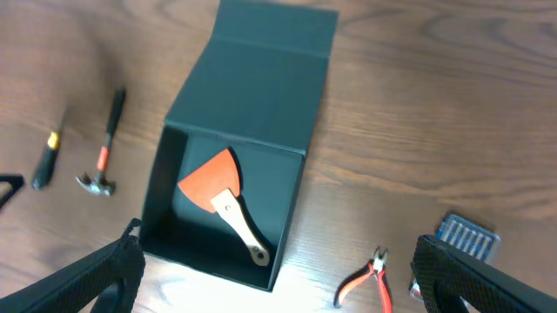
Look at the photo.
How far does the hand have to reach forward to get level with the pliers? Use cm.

Approx. 23.6 cm

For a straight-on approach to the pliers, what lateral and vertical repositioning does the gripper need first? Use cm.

Right by 14.4 cm and down by 25.2 cm

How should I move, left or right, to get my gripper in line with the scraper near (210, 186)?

Left

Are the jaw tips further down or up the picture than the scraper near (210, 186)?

Down

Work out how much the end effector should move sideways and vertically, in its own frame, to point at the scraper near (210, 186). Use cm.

Left by 10.5 cm and down by 15.7 cm

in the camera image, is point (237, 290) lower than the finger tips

Yes

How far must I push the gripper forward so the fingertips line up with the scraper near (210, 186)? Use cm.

Approx. 30.8 cm

